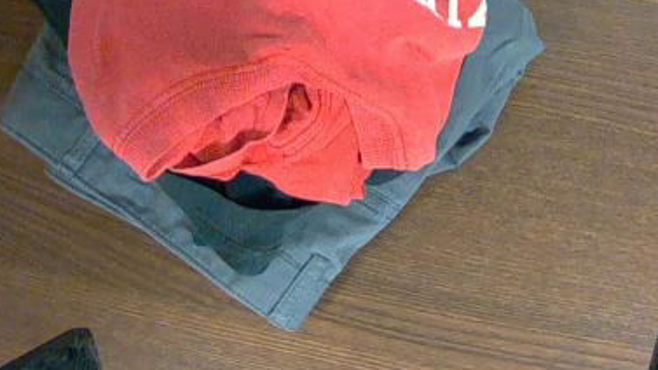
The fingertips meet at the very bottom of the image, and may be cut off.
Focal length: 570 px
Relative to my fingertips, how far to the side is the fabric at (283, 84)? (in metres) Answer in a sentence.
The lateral offset of the fabric at (283, 84) from the gripper fingertips is 0.045m to the left.
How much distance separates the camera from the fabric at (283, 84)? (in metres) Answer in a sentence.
Relative to the camera, the fabric at (283, 84) sits at a depth of 0.269m.
